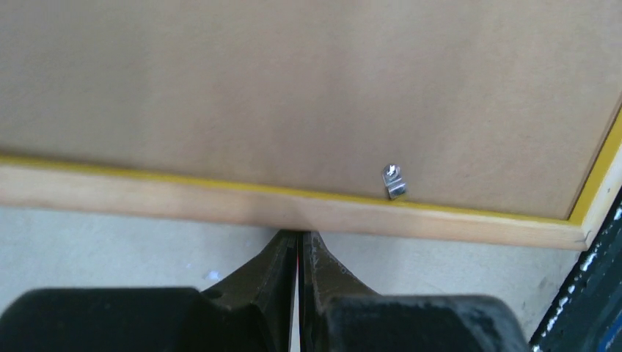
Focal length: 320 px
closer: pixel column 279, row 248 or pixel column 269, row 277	Pixel column 269, row 277.
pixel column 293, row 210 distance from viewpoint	14 centimeters.
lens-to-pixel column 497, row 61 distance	14 centimeters.
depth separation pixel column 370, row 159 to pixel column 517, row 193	2 centimeters.
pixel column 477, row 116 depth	14 centimeters.
